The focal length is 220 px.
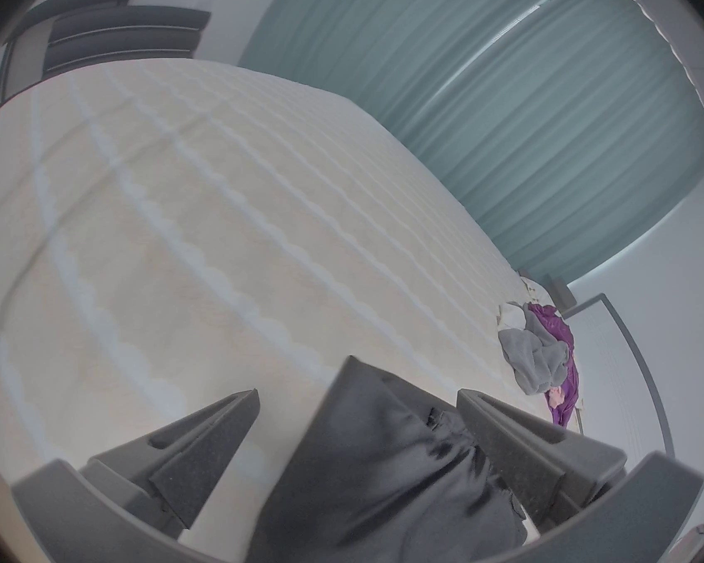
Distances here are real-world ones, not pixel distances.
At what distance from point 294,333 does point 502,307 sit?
0.528 m

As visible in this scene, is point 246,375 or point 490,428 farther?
point 246,375

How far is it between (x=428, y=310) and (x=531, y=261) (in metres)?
1.640

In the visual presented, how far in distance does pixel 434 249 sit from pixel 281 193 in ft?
1.019

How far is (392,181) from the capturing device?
1.651 feet

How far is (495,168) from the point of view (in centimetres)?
112.9

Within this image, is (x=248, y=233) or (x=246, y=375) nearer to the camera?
(x=246, y=375)

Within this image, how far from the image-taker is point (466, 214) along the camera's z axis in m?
0.992

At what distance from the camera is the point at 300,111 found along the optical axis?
1.441 feet

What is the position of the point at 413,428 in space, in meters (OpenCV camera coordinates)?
(0.049, 0.120, 0.149)

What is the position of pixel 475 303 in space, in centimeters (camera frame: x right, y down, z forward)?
(25.5, 4.3, 40.6)

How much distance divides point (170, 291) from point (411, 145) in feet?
5.133

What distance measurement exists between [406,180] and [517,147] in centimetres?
109.3

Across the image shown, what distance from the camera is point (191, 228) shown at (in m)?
0.150

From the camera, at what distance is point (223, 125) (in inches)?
9.47

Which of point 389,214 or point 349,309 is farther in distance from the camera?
point 389,214

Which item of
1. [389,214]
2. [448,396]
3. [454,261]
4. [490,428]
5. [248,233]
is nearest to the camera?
[490,428]

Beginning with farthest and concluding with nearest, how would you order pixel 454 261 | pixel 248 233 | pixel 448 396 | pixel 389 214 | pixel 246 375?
pixel 454 261 > pixel 389 214 > pixel 448 396 > pixel 248 233 > pixel 246 375

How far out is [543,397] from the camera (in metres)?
0.427

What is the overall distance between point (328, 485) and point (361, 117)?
1164 mm

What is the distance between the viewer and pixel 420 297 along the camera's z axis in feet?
0.942

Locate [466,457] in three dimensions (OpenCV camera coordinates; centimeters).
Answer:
(11.7, 18.0, 16.3)

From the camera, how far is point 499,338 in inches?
15.57
